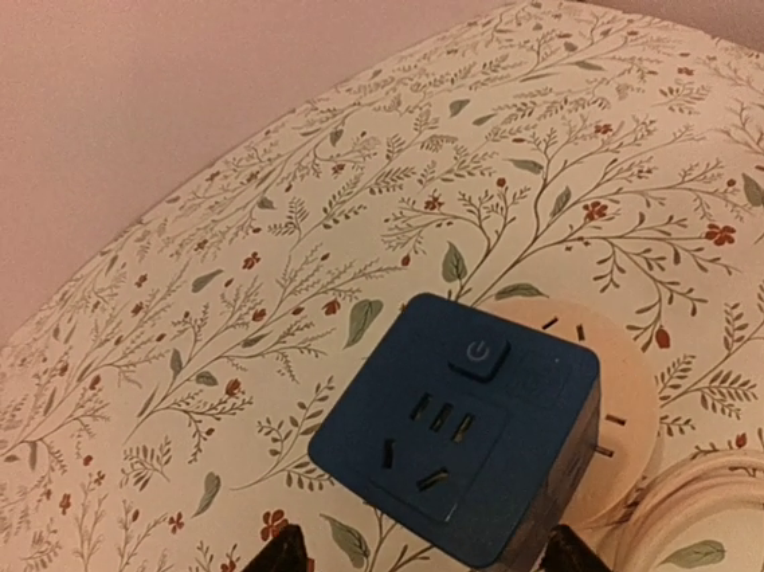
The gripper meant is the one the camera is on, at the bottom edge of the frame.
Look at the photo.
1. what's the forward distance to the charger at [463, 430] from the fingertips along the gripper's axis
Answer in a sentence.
Along the gripper's pointing direction, the charger at [463, 430] lies ahead of the fingertips by 23 millimetres.
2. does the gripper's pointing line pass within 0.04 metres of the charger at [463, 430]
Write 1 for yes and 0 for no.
1
